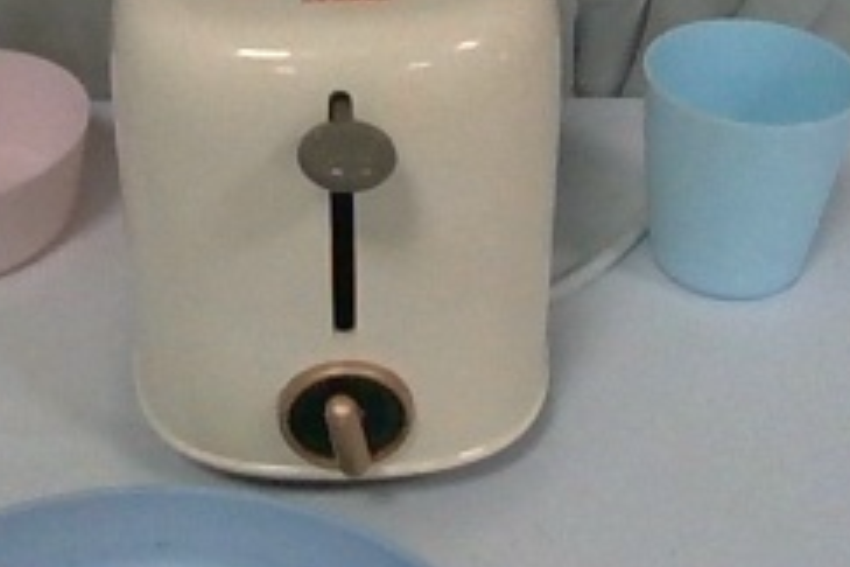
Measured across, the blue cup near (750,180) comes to 6.4 centimetres.
